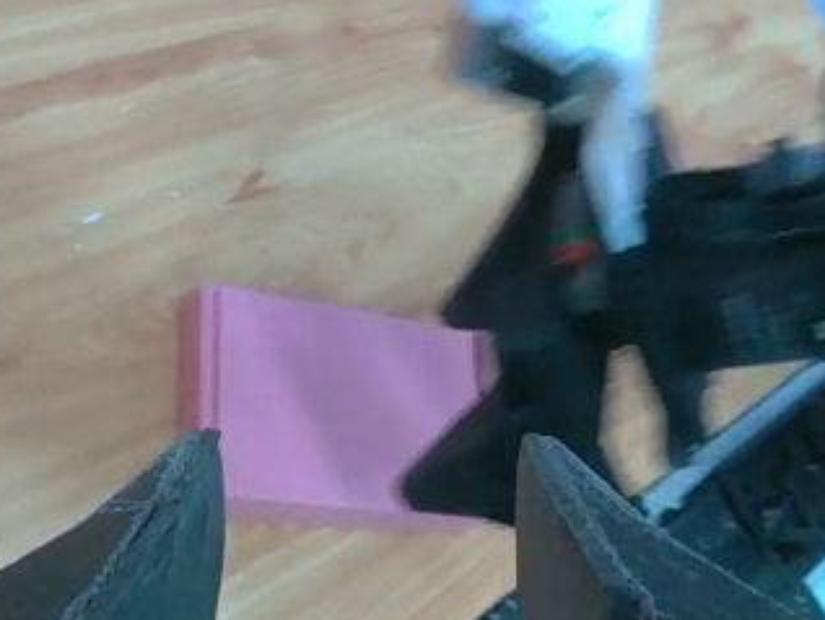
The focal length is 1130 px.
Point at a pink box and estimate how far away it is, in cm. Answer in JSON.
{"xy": [330, 385], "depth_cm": 43.3}
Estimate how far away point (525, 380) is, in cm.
29.2
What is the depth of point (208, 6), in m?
0.50
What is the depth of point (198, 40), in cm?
48.7
